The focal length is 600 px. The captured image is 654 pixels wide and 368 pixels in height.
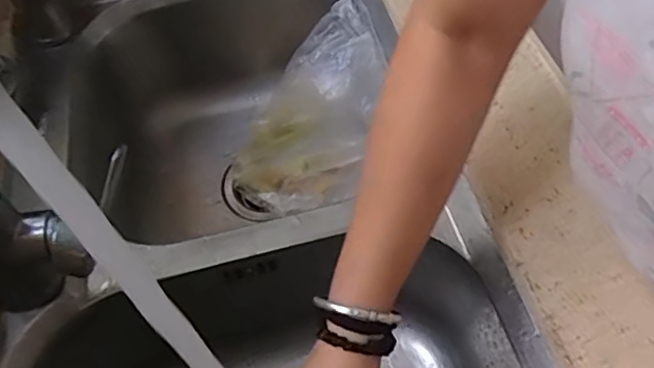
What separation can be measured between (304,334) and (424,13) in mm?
394

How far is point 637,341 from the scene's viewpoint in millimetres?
400

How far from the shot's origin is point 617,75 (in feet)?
0.81

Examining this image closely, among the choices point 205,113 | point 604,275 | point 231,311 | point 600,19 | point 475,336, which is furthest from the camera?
point 205,113

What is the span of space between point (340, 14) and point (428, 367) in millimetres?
375

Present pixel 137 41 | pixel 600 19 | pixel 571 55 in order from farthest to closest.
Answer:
pixel 137 41 → pixel 571 55 → pixel 600 19

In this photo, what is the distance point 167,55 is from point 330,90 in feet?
0.77

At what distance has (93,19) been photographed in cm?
67.3

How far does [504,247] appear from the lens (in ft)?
1.49

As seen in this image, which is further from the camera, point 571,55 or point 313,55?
point 313,55

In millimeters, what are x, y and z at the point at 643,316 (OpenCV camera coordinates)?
(214, 89, 407)

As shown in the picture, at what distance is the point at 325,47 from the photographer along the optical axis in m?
0.64

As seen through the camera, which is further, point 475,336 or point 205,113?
point 205,113

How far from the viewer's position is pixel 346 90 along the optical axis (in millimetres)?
613

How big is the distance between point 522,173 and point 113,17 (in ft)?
1.58

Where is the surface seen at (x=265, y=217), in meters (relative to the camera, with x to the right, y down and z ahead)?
(-0.074, 0.039, 0.722)

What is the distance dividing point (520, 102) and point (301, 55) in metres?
0.25

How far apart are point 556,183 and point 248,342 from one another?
1.120ft

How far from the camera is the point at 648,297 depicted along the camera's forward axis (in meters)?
0.41

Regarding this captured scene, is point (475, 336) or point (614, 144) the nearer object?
point (614, 144)

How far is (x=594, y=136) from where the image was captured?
0.29 metres

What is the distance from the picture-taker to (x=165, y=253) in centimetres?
50.6

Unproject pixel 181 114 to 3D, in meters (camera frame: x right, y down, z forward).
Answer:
(-0.191, -0.092, 0.783)
